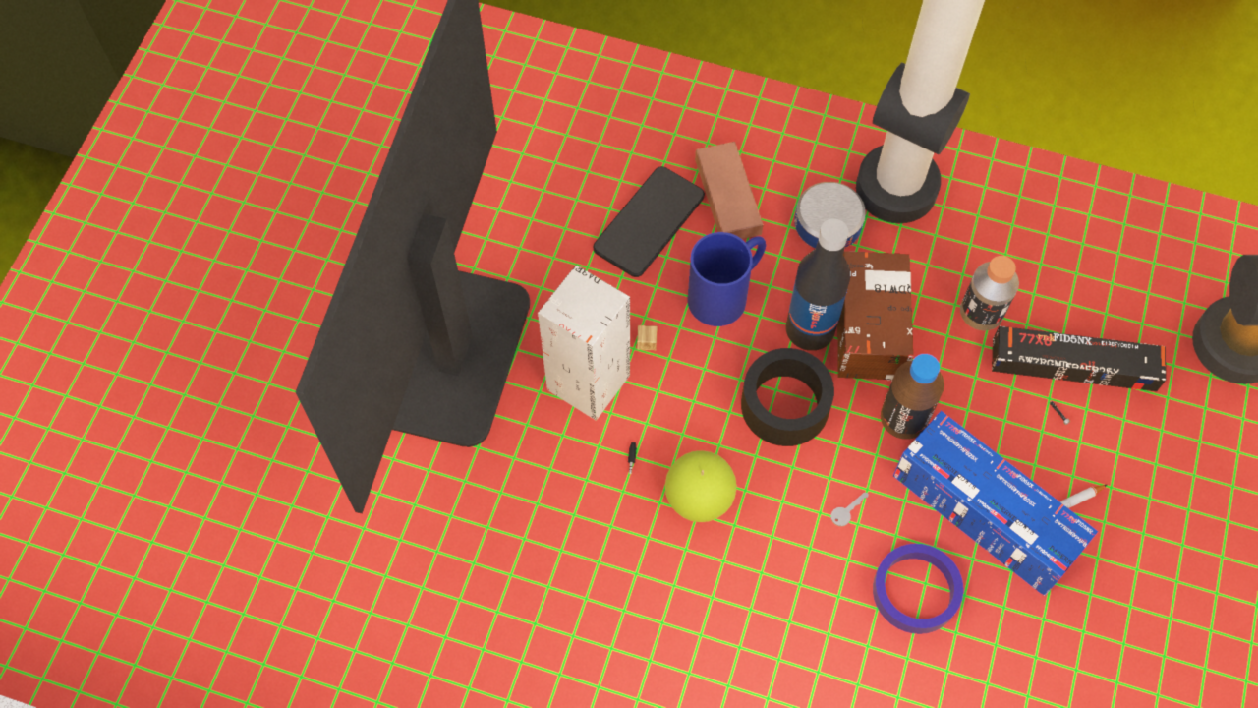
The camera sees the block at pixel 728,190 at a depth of 183 centimeters.
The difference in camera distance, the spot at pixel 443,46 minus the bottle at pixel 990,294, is -24 centimeters.
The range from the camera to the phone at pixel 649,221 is 183 centimeters.
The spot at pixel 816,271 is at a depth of 161 centimeters.
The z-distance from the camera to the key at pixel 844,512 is 166 centimeters.
